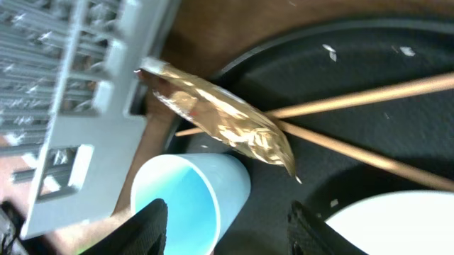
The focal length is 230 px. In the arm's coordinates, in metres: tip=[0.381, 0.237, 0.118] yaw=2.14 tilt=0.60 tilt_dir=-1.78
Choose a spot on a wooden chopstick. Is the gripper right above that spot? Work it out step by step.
Wooden chopstick: pixel (437, 83)
Spot straight below the gripper: (280, 167)
Offset right in the picture ≈ 0.101 m
Offset up in the picture ≈ 0.063 m
Picture right, in the arm's axes = (cos(yaw), sin(yaw)) = (cos(2.14), sin(2.14)) = (-0.539, 0.842)
Picture up, in the arm's axes = (-sin(yaw), cos(yaw)) = (-0.842, -0.539)
Move = offset right · picture right + offset up · picture up = 0.101 · (-0.539, 0.842) + 0.063 · (-0.842, -0.539) = (-0.107, 0.051) m
Target = tip + move = (0.381, 0.237) + (-0.107, 0.051) = (0.274, 0.288) m
Distance to move = √((-0.107)² + 0.051²) = 0.119 m
Lined up (within 0.02 m)? 0.119 ≥ 0.02, so no
